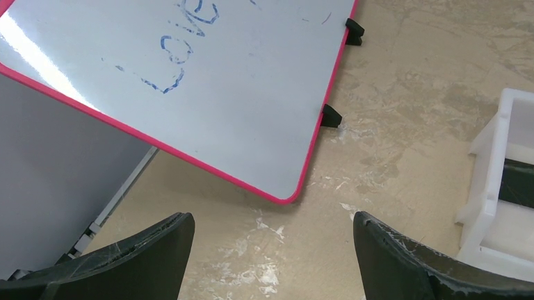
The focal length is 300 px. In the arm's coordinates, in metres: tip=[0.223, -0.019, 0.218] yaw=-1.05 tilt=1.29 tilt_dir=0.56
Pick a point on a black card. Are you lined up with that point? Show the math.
Black card: at (531, 185)
Going straight down, the gripper lands at: (304, 273)
Gap right in the picture: about 0.257 m
Gap up in the picture: about 0.088 m
Picture right, in the arm's axes = (cos(yaw), sin(yaw)) = (cos(-1.05), sin(-1.05)) = (0.498, -0.867)
Picture up, in the arm's axes = (-sin(yaw), cos(yaw)) = (0.867, 0.498)
Move = gap right * picture right + gap up * picture up = 0.257 * (0.498, -0.867) + 0.088 * (0.867, 0.498) = (0.204, -0.179) m
New position = tip + move = (0.223, -0.019) + (0.204, -0.179) = (0.427, -0.198) m
Distance to move = sqrt(0.204^2 + (-0.179)^2) = 0.271 m
Lined up (within 0.02 m)? 0.271 >= 0.02, so no
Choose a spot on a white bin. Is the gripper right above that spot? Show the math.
White bin: at (519, 239)
Going straight down, the gripper lands at: (304, 273)
Gap right in the picture: about 0.230 m
Gap up in the picture: about 0.031 m
Picture right, in the arm's axes = (cos(yaw), sin(yaw)) = (cos(-1.05), sin(-1.05)) = (0.498, -0.867)
Picture up, in the arm's axes = (-sin(yaw), cos(yaw)) = (0.867, 0.498)
Move = gap right * picture right + gap up * picture up = 0.230 * (0.498, -0.867) + 0.031 * (0.867, 0.498) = (0.141, -0.184) m
New position = tip + move = (0.223, -0.019) + (0.141, -0.184) = (0.364, -0.203) m
Distance to move = sqrt(0.141^2 + (-0.184)^2) = 0.232 m
Lined up (within 0.02 m)? 0.232 >= 0.02, so no
